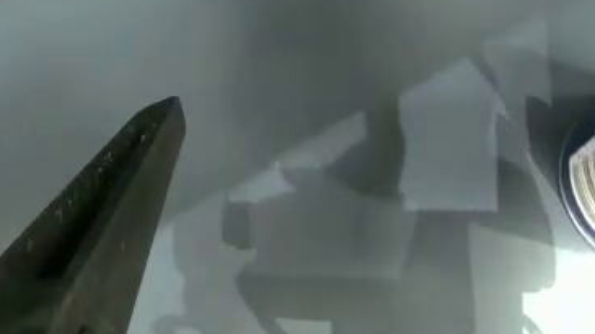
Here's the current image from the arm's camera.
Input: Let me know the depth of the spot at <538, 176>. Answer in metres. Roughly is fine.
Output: The depth is 0.18 metres.
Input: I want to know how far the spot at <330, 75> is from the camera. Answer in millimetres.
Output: It's roughly 203 millimetres from the lens.
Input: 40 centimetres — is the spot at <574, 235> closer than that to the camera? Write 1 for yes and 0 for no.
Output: 1
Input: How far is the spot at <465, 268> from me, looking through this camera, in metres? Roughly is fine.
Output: The camera is 0.18 metres from the spot at <465, 268>.
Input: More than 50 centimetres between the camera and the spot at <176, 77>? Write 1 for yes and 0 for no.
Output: 0
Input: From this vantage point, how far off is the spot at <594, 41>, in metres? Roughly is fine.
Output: The depth is 0.19 metres.
